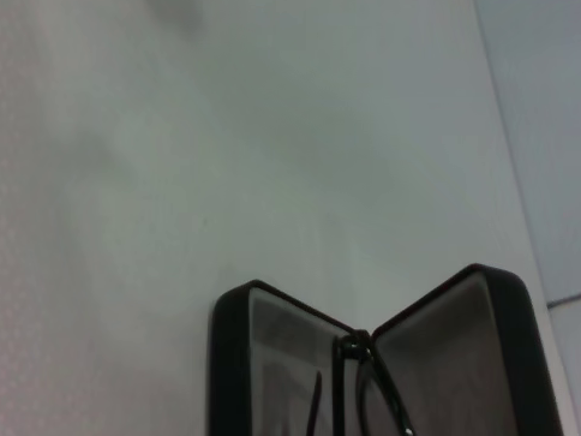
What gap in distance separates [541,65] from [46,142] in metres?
0.475

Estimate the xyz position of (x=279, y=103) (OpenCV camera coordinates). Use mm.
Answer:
(-5, -46, 294)

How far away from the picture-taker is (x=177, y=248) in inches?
8.38

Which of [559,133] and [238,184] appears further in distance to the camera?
[559,133]

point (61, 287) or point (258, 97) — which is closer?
point (61, 287)

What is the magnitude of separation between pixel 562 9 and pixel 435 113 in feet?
0.642

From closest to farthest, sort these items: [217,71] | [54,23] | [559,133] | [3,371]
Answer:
[3,371], [54,23], [217,71], [559,133]

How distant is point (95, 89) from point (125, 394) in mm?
86

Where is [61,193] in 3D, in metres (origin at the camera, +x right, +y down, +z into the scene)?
(-0.058, -0.006, 0.183)

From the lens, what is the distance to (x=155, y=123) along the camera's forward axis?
0.224m

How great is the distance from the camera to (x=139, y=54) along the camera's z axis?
9.00 inches

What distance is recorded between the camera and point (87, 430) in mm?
166

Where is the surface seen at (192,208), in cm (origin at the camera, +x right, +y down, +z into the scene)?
(-3.0, -0.3, 22.5)

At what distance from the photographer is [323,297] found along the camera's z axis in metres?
0.271

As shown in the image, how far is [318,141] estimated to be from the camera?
312mm

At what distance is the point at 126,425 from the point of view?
6.94 inches

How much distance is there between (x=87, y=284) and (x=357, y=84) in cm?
22.5

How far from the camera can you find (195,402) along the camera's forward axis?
19.8cm

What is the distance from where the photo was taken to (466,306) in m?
0.220

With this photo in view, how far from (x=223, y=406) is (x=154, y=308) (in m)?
0.033

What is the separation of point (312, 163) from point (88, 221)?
0.131m

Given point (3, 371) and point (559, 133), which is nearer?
point (3, 371)

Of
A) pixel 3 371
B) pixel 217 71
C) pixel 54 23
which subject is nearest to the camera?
pixel 3 371
